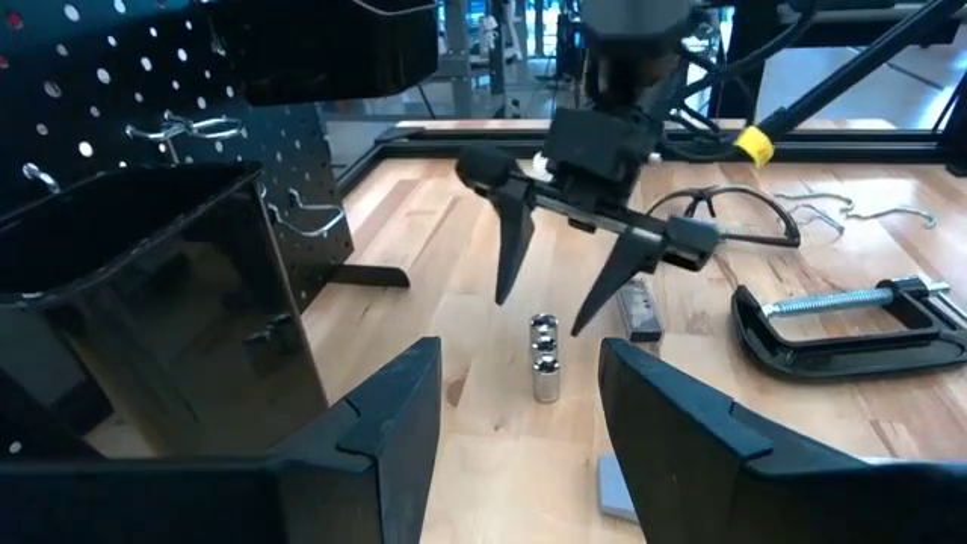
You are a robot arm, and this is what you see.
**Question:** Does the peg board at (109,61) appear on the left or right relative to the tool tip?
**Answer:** Left.

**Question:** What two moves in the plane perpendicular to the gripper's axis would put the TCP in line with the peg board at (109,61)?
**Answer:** Left: 0.187 meters; up: 0.073 meters.

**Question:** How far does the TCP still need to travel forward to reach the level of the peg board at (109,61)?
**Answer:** 0.149 meters.

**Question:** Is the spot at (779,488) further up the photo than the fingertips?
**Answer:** No.

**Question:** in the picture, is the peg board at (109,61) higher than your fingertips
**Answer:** Yes.

